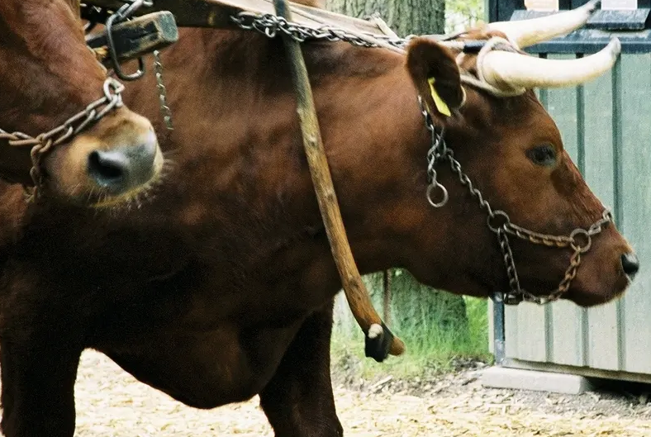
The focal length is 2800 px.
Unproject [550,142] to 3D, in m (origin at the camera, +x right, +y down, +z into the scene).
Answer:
(0.69, -0.23, 8.58)

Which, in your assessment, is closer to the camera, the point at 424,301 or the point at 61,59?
the point at 61,59

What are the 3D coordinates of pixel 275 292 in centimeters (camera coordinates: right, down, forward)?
(-16, 24, 895)

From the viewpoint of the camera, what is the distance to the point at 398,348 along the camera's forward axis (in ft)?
29.0

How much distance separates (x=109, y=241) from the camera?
872cm

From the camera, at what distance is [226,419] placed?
1438cm

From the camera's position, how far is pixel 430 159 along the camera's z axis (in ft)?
27.7

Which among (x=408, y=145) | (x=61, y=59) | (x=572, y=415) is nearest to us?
(x=61, y=59)

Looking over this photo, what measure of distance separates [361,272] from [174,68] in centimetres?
89

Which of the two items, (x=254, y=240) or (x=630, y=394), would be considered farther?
(x=630, y=394)

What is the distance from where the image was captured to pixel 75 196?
6.51m

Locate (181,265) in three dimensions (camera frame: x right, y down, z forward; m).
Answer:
(-0.46, 0.15, 8.85)

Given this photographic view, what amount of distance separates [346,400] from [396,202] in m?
6.29

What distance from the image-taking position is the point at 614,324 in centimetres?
1394

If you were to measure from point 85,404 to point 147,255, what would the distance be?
6.50m

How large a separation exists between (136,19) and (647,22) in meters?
5.95

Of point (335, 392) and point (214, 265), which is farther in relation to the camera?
point (335, 392)

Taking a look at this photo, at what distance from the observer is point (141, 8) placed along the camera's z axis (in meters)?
8.56

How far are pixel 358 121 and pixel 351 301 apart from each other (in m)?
0.58

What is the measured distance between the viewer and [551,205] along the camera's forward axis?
28.4 feet

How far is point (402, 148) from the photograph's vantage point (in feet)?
27.9

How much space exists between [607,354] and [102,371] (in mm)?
3797

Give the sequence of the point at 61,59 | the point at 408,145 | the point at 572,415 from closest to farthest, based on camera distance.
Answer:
the point at 61,59
the point at 408,145
the point at 572,415
